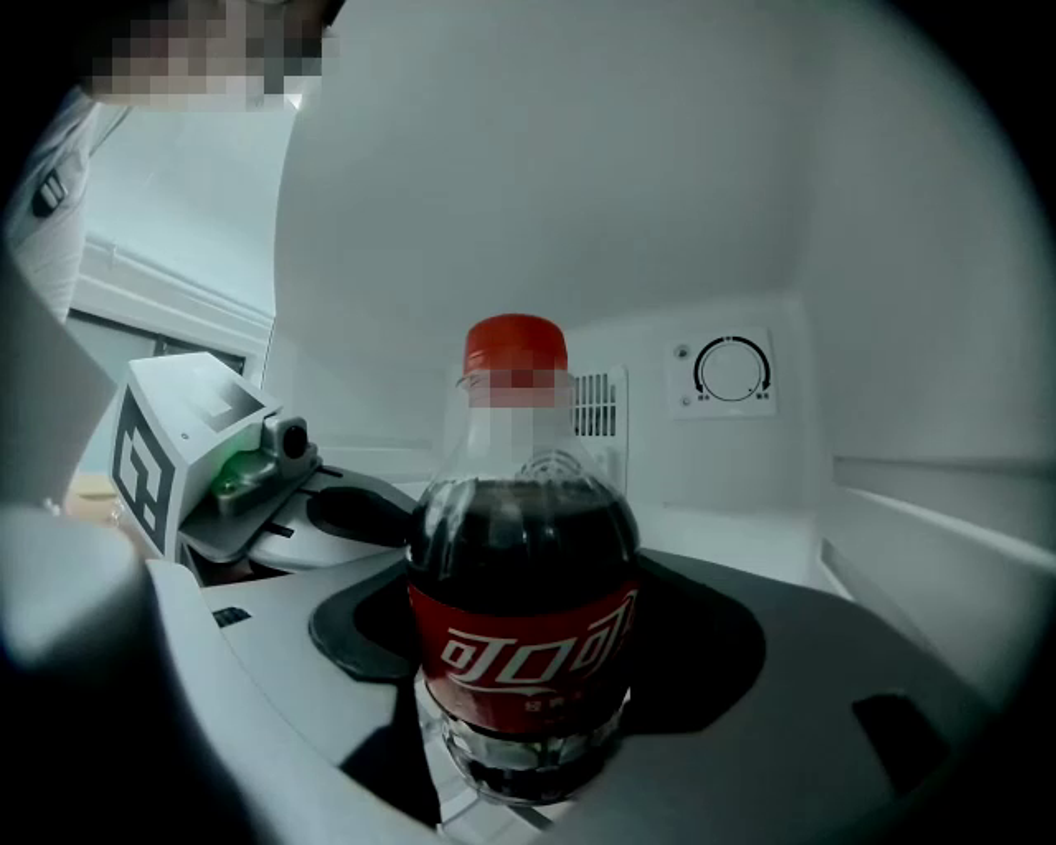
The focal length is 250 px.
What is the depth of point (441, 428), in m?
0.30
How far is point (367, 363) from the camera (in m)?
0.23
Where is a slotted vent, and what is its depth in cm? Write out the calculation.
Pixel: (596, 395)
Edge pixels: (594, 373), (594, 436)
Size in pixels = 436 - 373 = 63 px
Physical size: about 4.7 cm
Distance from the camera = focal length * physical size / size in pixels = 250 * 4.7 / 63 = 18.7 cm
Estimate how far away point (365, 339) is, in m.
0.21
